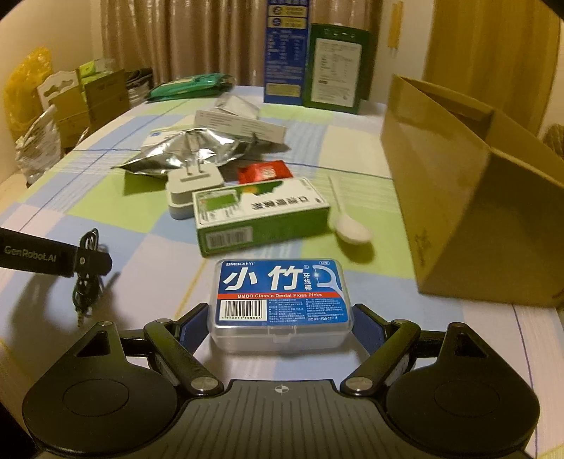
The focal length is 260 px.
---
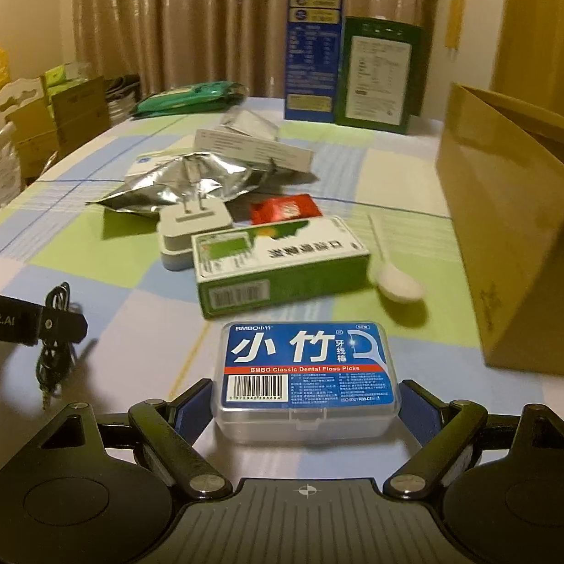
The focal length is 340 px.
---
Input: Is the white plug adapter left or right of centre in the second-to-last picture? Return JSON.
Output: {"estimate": "left"}
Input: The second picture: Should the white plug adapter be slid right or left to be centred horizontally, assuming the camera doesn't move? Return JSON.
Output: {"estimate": "right"}
